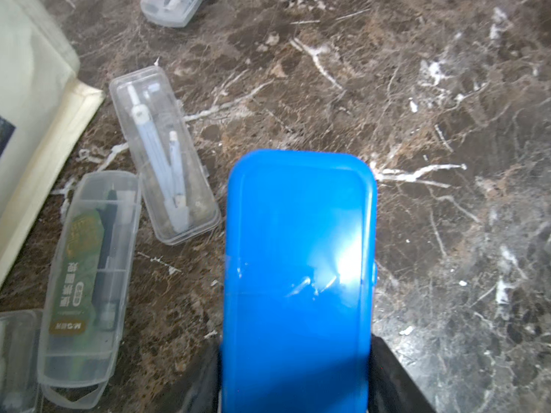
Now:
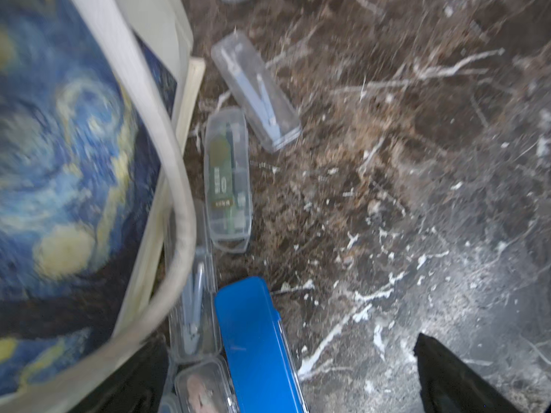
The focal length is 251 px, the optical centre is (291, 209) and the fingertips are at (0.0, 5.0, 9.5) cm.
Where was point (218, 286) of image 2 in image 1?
out of view
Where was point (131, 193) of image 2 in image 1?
out of view
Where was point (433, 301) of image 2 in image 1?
out of view
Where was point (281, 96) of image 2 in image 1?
[197, 167]
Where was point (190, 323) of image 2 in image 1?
out of view
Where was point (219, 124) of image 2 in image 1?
[98, 192]
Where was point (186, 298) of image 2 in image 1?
out of view
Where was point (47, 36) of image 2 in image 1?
out of view
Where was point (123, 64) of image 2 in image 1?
out of view
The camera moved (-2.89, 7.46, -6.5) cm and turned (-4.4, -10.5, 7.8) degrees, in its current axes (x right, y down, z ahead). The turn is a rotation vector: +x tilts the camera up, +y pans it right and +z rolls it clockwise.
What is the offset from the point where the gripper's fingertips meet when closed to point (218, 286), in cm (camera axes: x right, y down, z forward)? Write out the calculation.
Match in image 1: out of view, so can't triangulate
Depth by eye ≈ 24.8 cm
Right of the camera ≈ -7.2 cm
Down from the camera ≈ 7.1 cm
Offset = (right, down, depth) - fingertips = (-7.2, 7.1, 24.8) - (0.0, 5.0, 9.5) = (-7.2, 2.1, 15.3) cm
Between the fingers? no
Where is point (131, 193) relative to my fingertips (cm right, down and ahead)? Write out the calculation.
Match in image 1: out of view, so can't triangulate
Depth by eye ≈ 18.3 cm
Right of the camera = (x - centre x) × depth / focal length = (131 - 291) × 18.3 / 251 = -11.7 cm
Down from the camera = (y - centre y) × depth / focal length = (193 - 209) × 18.3 / 251 = -1.2 cm
Offset = (right, down, depth) - fingertips = (-11.7, -1.2, 18.3) - (0.0, 5.0, 9.5) = (-11.7, -6.2, 8.8) cm
Between the fingers? no
